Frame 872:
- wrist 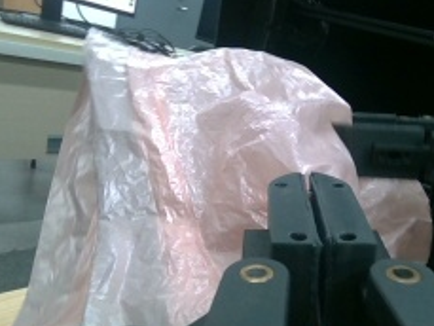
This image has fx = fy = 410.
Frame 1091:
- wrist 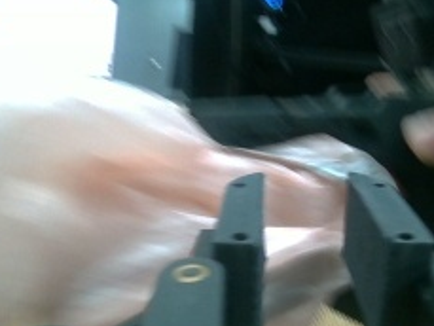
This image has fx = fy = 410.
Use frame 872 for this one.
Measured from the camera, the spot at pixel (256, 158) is 0.164 m away.
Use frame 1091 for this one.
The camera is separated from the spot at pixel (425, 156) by 0.167 m.
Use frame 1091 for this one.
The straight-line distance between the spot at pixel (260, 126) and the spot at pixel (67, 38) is 1.829 m.
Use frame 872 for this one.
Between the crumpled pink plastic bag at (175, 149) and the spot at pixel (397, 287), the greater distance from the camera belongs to the crumpled pink plastic bag at (175, 149).
